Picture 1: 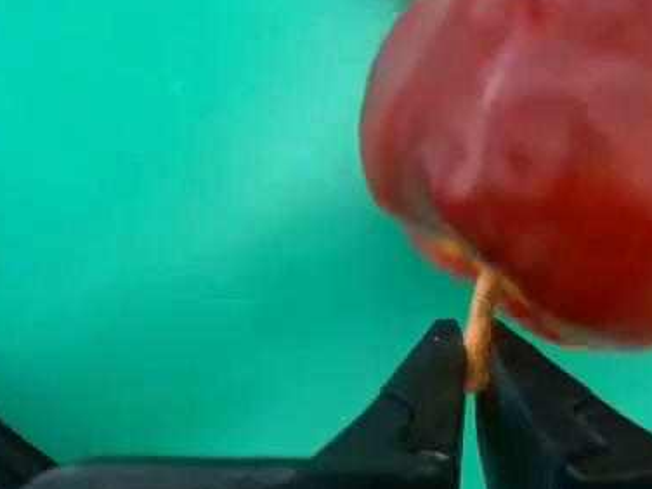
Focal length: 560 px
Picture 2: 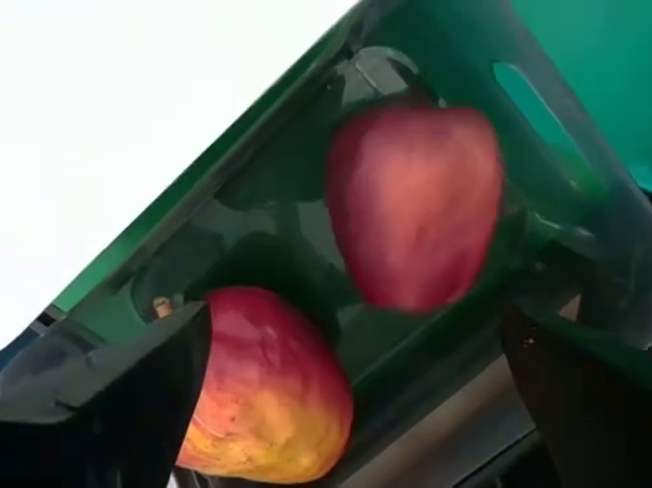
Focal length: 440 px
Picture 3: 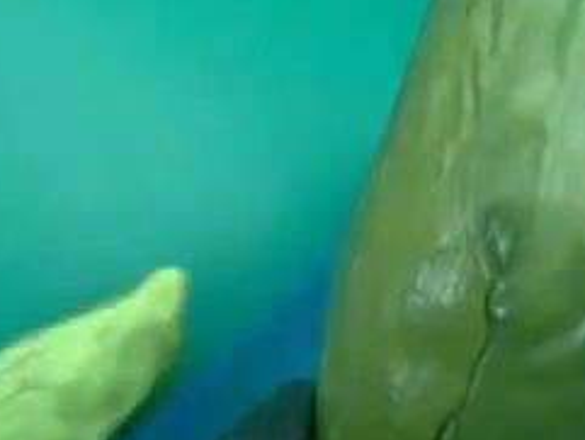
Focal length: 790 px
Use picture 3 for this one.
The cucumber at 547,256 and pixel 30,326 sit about 21.6 cm from each other.
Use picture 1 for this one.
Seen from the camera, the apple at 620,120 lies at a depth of 7.8 cm.
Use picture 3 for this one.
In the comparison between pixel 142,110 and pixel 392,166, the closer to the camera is pixel 392,166.
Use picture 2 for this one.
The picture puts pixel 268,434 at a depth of 17.9 cm.
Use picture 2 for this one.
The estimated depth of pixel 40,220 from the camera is 15.7 cm.
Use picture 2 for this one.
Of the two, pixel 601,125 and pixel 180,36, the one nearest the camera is pixel 180,36.
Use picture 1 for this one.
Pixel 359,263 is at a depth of 15.5 cm.
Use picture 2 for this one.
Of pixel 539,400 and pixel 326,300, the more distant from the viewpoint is pixel 326,300.
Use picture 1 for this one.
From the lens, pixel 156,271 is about 16.7 cm away.
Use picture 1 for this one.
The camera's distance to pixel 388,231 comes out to 15.2 cm.
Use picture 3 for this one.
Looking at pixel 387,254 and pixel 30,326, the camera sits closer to pixel 387,254.
